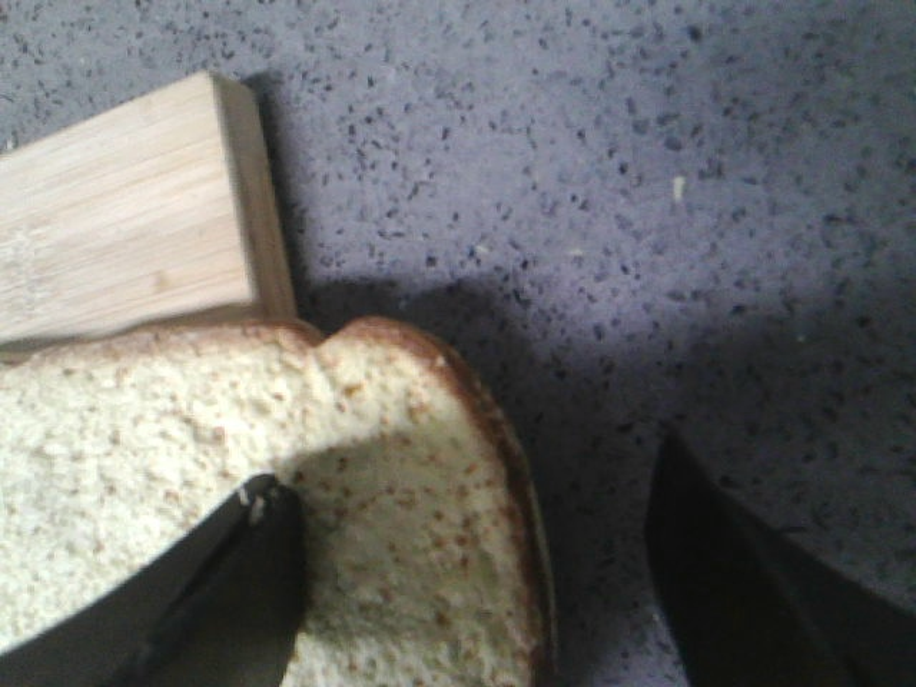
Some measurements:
<question>Hooking the bread seen at <132, 432> and towing it leftward across the picture would take it which way, toward the centre or away from the centre?
(1) away from the centre (2) toward the centre</question>
<answer>(1) away from the centre</answer>
<question>If the camera pans left, will the wooden cutting board seen at <138, 213> drift toward the middle of the frame?
(1) no (2) yes</question>
<answer>(2) yes</answer>
